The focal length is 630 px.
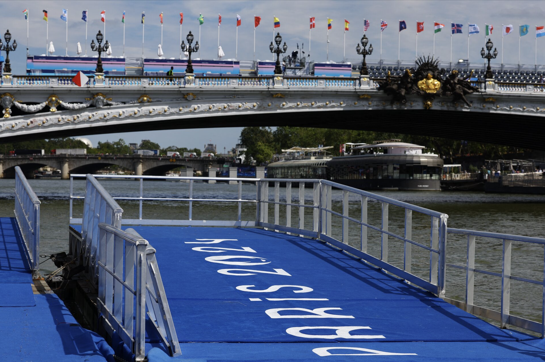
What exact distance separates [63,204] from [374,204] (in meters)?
22.6

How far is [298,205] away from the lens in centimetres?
1352

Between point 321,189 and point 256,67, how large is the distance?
6517 centimetres

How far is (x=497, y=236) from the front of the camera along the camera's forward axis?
7723 millimetres

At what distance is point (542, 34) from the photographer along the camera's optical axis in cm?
5728

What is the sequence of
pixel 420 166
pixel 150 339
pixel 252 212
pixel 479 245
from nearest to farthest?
pixel 150 339
pixel 479 245
pixel 252 212
pixel 420 166

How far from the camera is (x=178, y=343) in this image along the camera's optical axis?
5.86m

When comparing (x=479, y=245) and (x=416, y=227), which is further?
(x=416, y=227)

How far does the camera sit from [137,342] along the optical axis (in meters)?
5.69

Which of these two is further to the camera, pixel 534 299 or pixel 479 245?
pixel 479 245

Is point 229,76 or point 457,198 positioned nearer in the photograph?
point 229,76

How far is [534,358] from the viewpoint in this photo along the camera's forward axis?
20.7 feet

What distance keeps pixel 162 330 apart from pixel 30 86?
116 feet

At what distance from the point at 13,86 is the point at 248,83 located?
14442mm

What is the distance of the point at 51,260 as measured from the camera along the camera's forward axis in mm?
17734

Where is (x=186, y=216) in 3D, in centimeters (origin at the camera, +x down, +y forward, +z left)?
(182, 3253, 441)

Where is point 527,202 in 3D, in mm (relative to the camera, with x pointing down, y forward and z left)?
(1778, 51812, -20876)

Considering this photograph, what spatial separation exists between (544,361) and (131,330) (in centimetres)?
402

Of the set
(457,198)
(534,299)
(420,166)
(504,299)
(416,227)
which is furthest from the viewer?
(420,166)

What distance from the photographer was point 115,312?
22.0 ft

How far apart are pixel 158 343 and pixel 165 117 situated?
3545cm

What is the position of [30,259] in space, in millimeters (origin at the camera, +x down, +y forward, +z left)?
(1238, 9938, 3798)

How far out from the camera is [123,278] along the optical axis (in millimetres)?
6266
